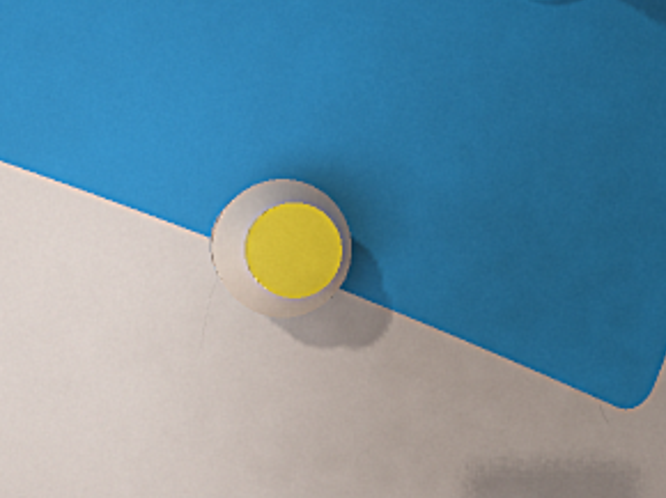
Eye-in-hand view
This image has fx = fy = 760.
The surface at 127,322 lies at roughly 32.7 cm from the camera.
Between the surface at 17,386 and the bottle at 281,249, the nearer to the camera turns out to be the bottle at 281,249.
Along the camera's viewing axis, the surface at 3,384 is 31.7 cm out.
The surface at 127,464 has a depth from the camera of 32.8 cm.
A straight line from the surface at 17,386 to the bottle at 281,249 would be 16.1 cm long.
Looking through the camera, the surface at 389,83 is about 34.5 cm away.
The distance from the surface at 127,464 to the surface at 127,322 is 6.6 cm.
The straight-line distance between the surface at 389,83 and the surface at 3,384 is 22.3 cm.
